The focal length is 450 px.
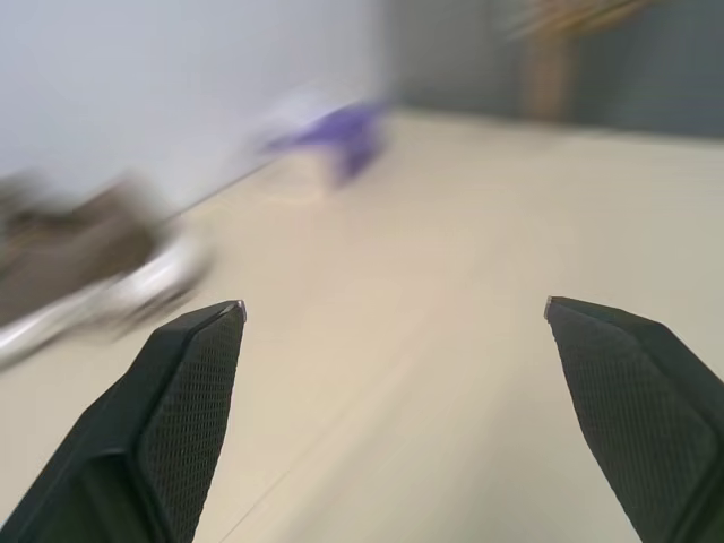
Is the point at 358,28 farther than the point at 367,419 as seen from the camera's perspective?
Yes

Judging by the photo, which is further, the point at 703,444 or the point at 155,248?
the point at 155,248

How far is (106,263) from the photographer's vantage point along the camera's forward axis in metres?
0.392

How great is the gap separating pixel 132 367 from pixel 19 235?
0.417 metres

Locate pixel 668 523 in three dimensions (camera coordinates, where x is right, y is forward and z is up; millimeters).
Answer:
(45, 65, -36)

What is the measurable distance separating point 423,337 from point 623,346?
27.7cm

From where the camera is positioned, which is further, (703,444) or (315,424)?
(315,424)

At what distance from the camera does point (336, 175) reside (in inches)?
22.72

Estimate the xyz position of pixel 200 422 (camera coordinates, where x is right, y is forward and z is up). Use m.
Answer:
(-0.027, 0.074, -0.025)

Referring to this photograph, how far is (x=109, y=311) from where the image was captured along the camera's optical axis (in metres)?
0.406

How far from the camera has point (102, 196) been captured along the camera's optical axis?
1.333ft

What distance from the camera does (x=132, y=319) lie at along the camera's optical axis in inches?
16.42

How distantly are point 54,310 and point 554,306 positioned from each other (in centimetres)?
42.9

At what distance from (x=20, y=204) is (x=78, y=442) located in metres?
0.458

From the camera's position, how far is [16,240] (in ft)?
1.244

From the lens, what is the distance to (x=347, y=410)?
307 mm

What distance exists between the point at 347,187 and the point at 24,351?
1.289ft

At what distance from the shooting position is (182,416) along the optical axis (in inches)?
2.67

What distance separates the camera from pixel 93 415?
0.061m

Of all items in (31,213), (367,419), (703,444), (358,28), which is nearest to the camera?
(703,444)

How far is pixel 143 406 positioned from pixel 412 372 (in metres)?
0.274

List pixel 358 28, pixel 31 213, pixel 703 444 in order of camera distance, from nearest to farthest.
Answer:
pixel 703 444
pixel 31 213
pixel 358 28

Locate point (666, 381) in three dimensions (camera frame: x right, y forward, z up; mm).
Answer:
(44, 65, -16)
